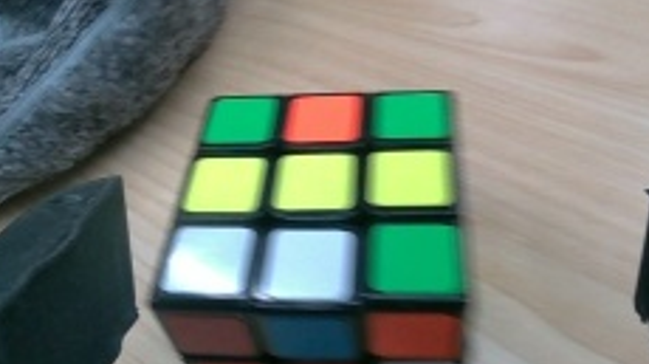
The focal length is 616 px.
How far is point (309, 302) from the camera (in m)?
0.10
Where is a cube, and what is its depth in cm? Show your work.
Position in the image: (317, 255)
Opposite edges: (159, 262), (464, 262)
Size in the image = 464 - 159 = 305 px
True size ≈ 5.5 cm
Distance = focal length · true size / size in the image = 616 · 5.5 / 305 = 11.1 cm
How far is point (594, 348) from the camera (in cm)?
15.1
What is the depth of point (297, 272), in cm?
10.8
